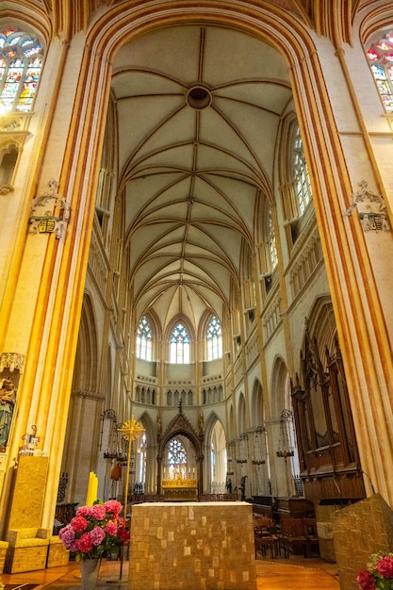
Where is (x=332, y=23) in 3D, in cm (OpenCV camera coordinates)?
(411, -823, 1240)

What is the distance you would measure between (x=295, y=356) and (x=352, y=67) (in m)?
9.49

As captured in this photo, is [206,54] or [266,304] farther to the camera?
[266,304]

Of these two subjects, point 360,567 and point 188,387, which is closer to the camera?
point 360,567

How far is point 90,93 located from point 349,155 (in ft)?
22.8

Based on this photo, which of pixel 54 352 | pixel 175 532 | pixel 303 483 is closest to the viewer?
pixel 175 532

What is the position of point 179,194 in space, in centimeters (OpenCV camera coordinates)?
(-91, -538, 2195)

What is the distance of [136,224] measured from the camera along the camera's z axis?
2158 cm

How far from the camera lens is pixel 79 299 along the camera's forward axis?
8766 mm

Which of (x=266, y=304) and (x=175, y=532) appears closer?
(x=175, y=532)

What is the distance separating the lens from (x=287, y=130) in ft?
55.7

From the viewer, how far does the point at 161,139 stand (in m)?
18.1

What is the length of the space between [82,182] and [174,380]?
26357 mm

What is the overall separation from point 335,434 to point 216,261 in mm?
18000

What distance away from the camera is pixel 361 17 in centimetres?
1309

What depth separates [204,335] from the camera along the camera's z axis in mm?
35719

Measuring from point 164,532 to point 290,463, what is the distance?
13.8 meters

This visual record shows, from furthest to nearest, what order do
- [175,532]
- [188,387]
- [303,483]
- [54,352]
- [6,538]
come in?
[188,387], [303,483], [54,352], [6,538], [175,532]

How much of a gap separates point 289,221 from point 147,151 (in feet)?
22.9

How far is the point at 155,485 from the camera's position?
29.8 meters

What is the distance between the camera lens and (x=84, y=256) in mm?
9211

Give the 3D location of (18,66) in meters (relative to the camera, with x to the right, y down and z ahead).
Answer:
(-5.68, -7.29, 13.05)

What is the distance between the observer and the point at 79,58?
11.4m
